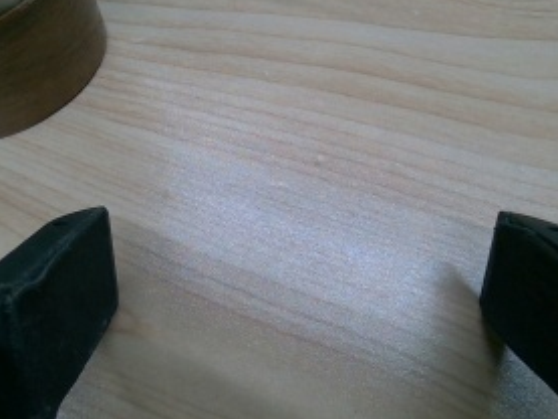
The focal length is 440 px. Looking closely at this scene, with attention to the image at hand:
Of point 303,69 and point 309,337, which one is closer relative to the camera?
point 309,337

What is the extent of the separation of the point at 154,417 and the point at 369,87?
0.104 m

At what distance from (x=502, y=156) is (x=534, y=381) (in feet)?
0.191

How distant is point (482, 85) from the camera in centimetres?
13.3

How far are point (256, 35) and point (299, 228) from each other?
0.225ft

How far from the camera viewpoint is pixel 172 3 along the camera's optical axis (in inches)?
5.72

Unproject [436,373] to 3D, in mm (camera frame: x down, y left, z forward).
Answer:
(35, -33, 94)

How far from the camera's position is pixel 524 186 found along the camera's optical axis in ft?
0.383

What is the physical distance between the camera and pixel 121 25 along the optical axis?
140mm

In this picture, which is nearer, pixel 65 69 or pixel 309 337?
pixel 309 337

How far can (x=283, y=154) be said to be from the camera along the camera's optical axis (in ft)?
0.389

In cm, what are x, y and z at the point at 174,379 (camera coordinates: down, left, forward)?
(3.6, 2.2, 9.1)

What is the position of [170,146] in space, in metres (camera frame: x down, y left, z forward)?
(-0.017, 0.030, 0.119)

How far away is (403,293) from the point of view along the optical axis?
10.2 centimetres

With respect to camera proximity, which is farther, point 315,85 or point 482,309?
point 315,85

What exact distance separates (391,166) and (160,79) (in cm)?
7.2

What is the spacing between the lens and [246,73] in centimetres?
13.2

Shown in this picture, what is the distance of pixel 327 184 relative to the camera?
0.115 m

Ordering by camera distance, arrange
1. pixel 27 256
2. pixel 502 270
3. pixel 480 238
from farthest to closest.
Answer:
pixel 480 238 → pixel 502 270 → pixel 27 256

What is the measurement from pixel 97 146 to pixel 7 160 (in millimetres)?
24

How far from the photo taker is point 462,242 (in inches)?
4.27

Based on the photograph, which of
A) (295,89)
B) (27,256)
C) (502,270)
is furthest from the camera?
(295,89)
